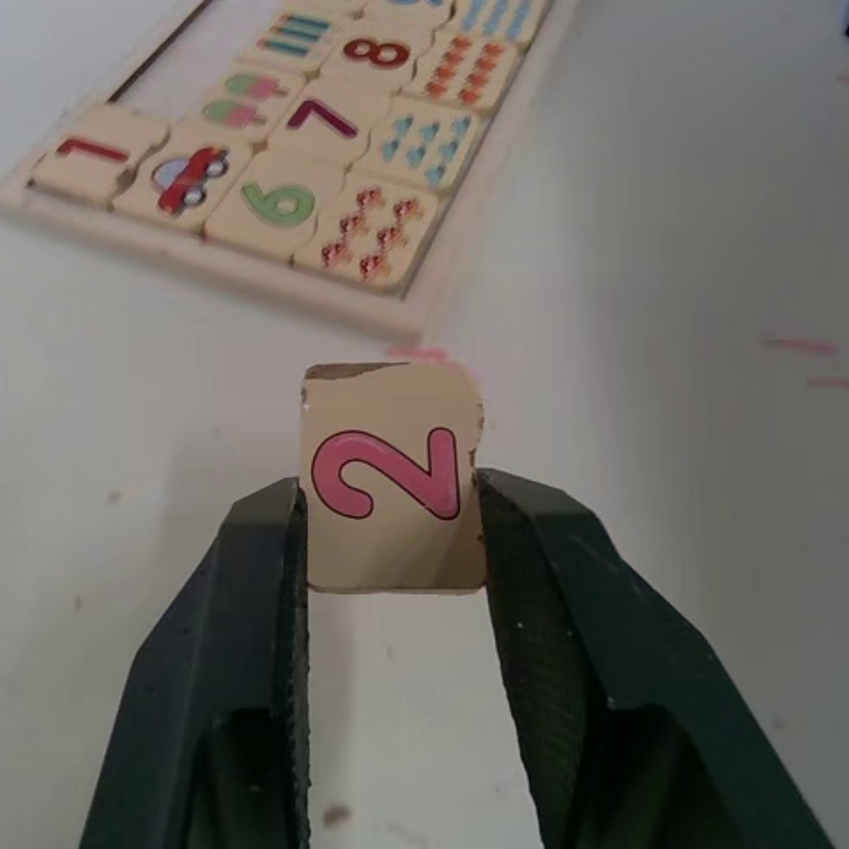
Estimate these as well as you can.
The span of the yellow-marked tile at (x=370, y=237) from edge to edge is 0.027 metres.
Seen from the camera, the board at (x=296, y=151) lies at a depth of 0.192 metres.
